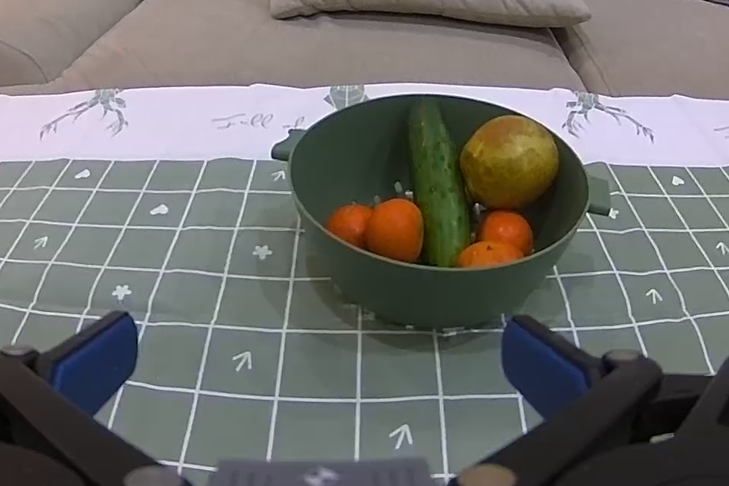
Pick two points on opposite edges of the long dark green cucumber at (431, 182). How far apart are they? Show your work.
Real span ≈ 3.5 cm
Opposite edges: (413, 186), (461, 178)
Apparent span = sqrt((461 - 413)^2 + (186 - 178)^2) = 49 px
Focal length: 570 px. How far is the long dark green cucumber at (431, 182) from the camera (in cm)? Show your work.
Distance from the camera = focal length * real span / apparent span = 570 * 3.5 / 49 = 40.7 cm
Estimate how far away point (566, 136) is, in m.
0.55
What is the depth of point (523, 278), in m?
0.30
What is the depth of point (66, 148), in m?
0.56
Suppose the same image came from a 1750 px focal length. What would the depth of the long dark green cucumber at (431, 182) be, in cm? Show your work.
Distance from the camera = focal length * real span / apparent span = 1750 * 3.5 / 49 = 125.0 cm
